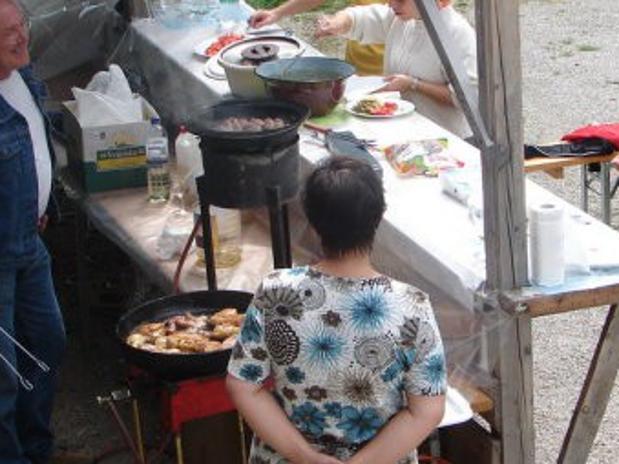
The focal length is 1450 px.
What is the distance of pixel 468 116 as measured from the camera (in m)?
4.03

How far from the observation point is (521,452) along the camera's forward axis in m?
4.26

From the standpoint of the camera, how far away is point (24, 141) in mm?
4692

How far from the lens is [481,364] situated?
170 inches

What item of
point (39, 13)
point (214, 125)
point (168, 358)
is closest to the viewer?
point (168, 358)

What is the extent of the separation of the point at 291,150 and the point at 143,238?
938 millimetres

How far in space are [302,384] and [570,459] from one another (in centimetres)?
127

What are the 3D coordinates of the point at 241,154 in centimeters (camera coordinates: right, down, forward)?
(-22, -25, 471)

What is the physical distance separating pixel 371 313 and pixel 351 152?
2.06 metres

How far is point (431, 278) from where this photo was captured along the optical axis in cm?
463

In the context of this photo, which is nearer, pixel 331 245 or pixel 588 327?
pixel 331 245

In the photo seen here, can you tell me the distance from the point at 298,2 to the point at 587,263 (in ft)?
10.2

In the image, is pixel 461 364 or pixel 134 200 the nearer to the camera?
pixel 461 364

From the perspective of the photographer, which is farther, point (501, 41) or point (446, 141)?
point (446, 141)

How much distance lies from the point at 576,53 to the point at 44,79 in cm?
389

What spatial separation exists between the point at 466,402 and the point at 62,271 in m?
3.21

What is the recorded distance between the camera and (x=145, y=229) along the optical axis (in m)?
5.60

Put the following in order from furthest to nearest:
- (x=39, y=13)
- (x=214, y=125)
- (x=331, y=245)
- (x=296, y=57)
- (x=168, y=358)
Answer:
(x=39, y=13), (x=296, y=57), (x=214, y=125), (x=168, y=358), (x=331, y=245)

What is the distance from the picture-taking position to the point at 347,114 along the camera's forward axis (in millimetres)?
5901

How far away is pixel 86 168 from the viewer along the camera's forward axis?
5.93 metres

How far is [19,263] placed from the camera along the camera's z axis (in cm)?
481

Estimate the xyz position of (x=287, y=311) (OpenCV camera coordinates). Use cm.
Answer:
(-5, 19, 340)

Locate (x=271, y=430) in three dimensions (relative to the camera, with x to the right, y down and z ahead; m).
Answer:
(-0.09, 0.47, 3.47)
